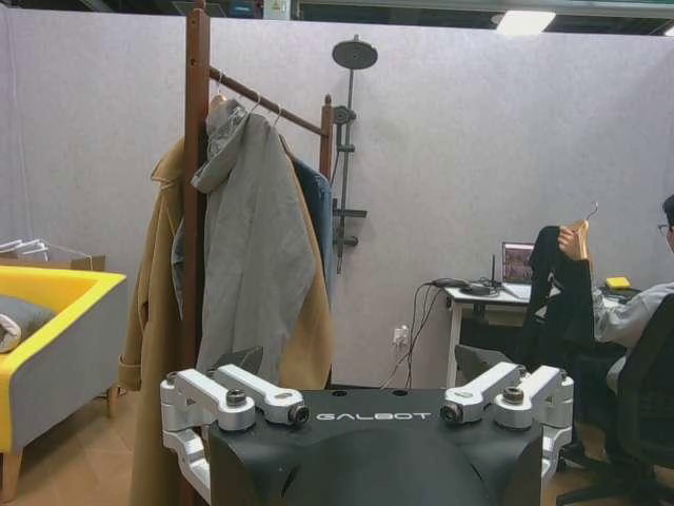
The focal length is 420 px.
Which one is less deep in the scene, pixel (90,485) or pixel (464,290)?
pixel (90,485)
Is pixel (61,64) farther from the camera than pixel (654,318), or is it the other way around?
pixel (61,64)
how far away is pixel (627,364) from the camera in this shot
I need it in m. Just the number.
1.35
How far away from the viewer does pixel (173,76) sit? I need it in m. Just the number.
2.46
